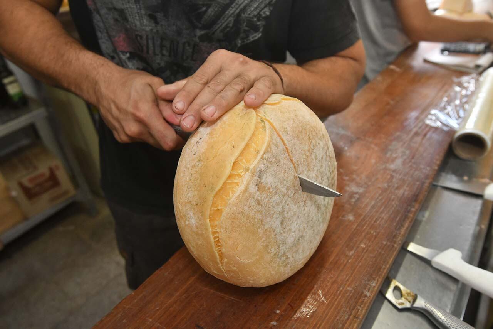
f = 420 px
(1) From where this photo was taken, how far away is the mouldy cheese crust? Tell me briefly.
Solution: I'd say 0.546 m.
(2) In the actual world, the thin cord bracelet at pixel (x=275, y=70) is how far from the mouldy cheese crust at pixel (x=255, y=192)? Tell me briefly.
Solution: ~0.211 m
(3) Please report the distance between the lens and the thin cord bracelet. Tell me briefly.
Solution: The camera is 0.651 m from the thin cord bracelet.
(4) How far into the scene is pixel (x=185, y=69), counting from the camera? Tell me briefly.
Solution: 0.779 m, roughly.
